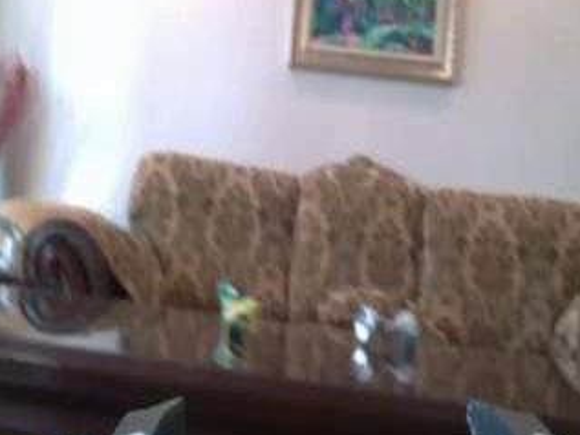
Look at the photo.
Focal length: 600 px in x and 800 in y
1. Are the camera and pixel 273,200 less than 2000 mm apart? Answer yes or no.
no
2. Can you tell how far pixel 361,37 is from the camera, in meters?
approximately 2.874 m
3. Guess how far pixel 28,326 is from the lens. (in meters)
approximately 0.835 m
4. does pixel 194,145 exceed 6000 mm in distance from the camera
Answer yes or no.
no
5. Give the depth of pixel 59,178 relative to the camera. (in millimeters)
approximately 2951 mm
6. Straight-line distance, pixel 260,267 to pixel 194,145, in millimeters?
approximately 678 mm
